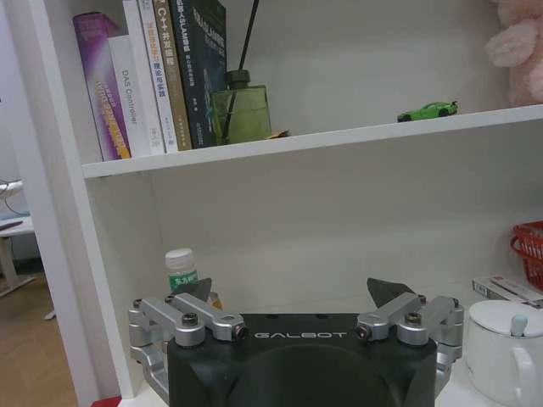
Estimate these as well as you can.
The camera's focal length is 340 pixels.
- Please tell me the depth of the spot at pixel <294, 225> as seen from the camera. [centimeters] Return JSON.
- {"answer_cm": 69.3}
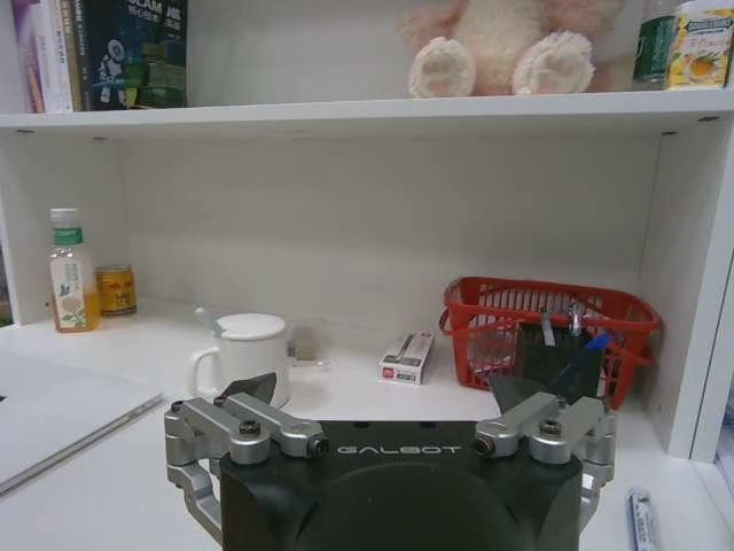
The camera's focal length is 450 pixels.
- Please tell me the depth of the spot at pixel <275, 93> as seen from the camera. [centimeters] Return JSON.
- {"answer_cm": 77.4}
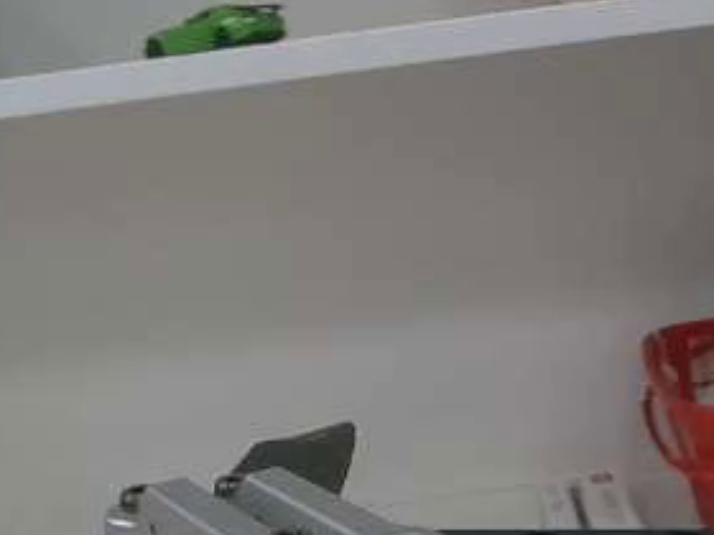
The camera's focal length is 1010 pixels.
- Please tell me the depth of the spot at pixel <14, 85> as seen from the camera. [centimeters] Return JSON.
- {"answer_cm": 49.9}
